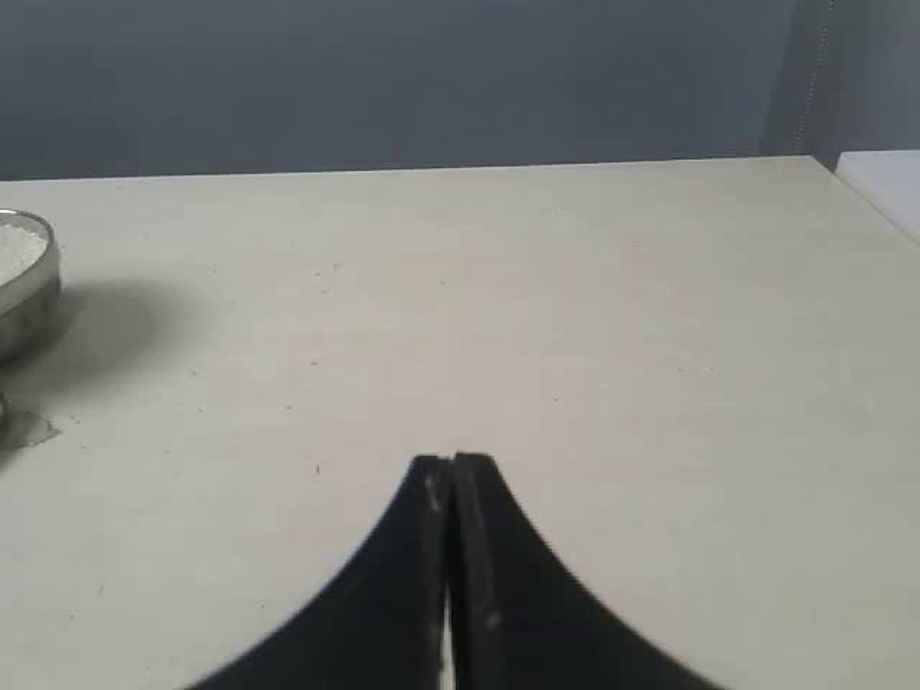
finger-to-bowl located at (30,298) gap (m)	0.380
